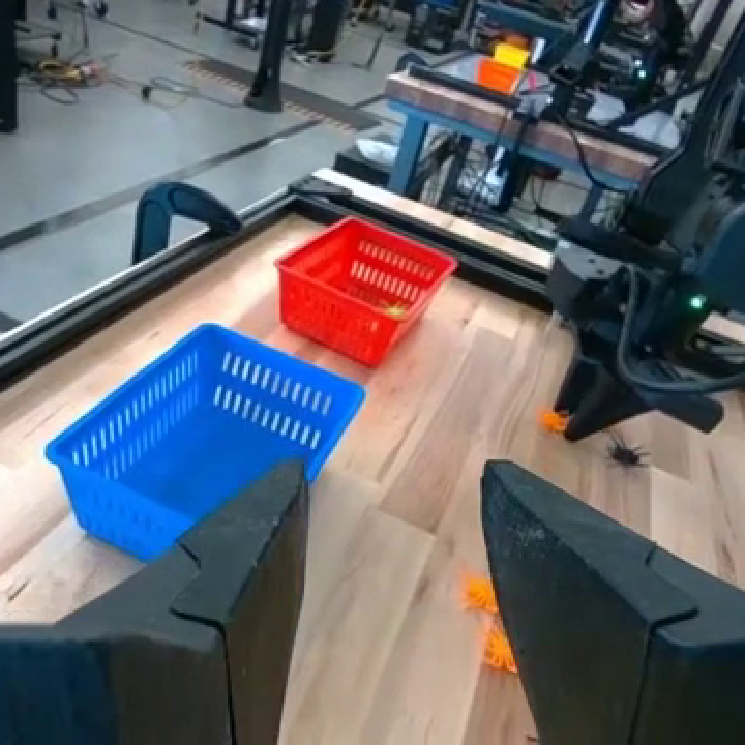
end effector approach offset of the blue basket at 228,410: 12.2 inches
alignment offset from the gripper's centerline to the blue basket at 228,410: left by 3.4 inches / down by 4.5 inches
